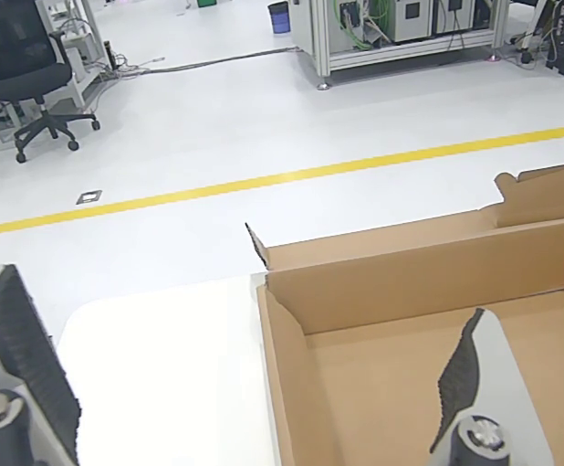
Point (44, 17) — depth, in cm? 299.7 cm
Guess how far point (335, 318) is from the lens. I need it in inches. 15.7 in
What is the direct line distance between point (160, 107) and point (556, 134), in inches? 100.9 in
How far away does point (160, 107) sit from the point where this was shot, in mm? 3378 mm
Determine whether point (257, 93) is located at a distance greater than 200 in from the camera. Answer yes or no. no
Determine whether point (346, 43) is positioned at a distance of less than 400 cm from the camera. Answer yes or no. yes
